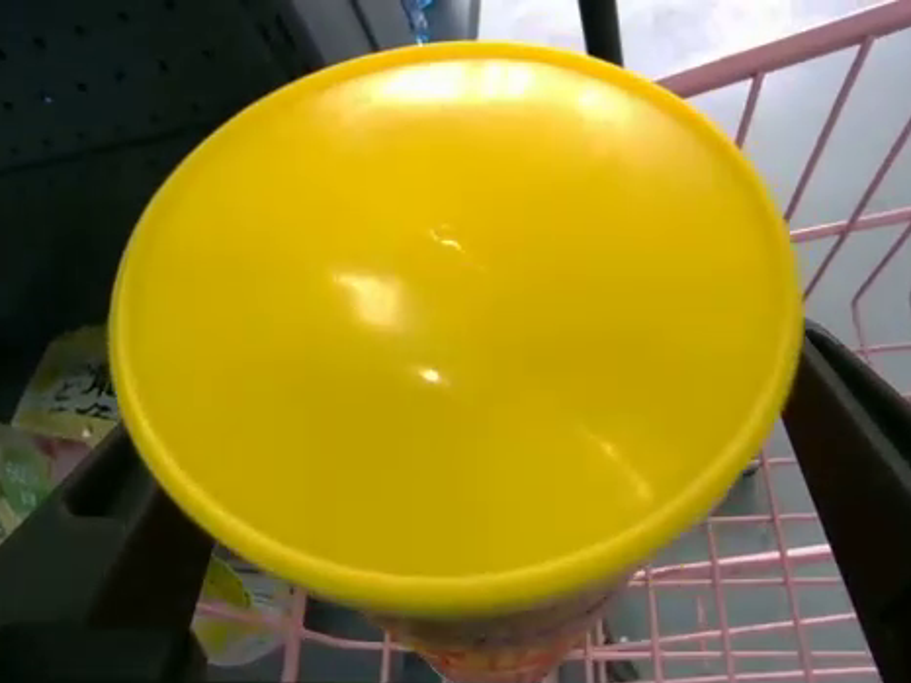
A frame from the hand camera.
The breadth of the yellow lid is about 7.0 cm.
The distance from the camera to the yellow lid is 6.9 cm.
